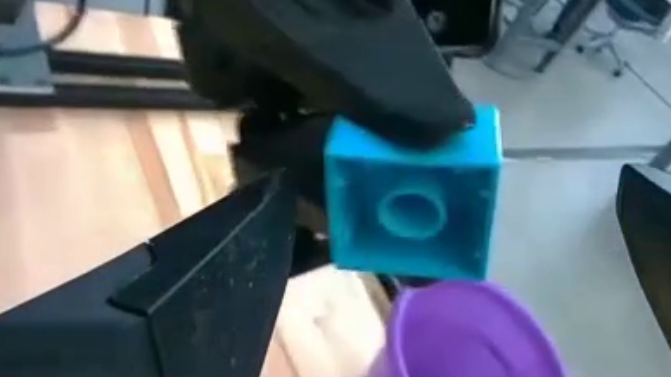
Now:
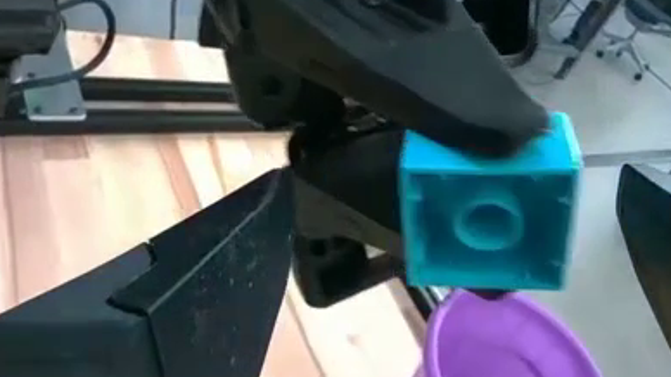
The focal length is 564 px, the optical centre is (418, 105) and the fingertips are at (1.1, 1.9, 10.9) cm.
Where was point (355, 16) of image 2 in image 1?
out of view
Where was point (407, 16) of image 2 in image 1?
[355, 2]
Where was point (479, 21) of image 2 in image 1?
[439, 10]
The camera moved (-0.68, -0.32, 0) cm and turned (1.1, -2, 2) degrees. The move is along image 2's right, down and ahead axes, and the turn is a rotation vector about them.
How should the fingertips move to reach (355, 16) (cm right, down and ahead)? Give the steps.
Match in image 1: out of view, so can't triangulate
Depth ≈ 12.6 cm
Right of the camera = (x − centre x) × depth ÷ focal length = (355 − 418) × 12.6 ÷ 564 = -1.4 cm
Down from the camera = (y − centre y) × depth ÷ focal length = (16 − 105) × 12.6 ÷ 564 = -2.0 cm
From the fingertips = (right, down, depth) − fingertips = (-1.4, -2.0, 12.6) − (1.1, 1.9, 10.9) = (-2.5, -3.9, 1.7) cm
Between the fingers? no
